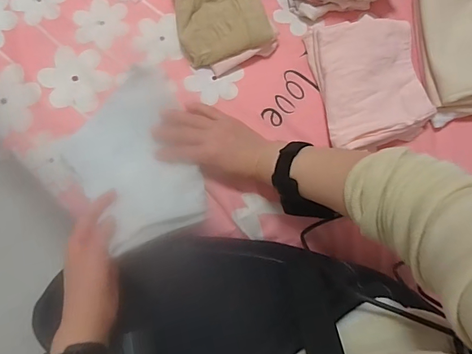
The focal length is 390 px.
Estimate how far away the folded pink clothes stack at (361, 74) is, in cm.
52.0
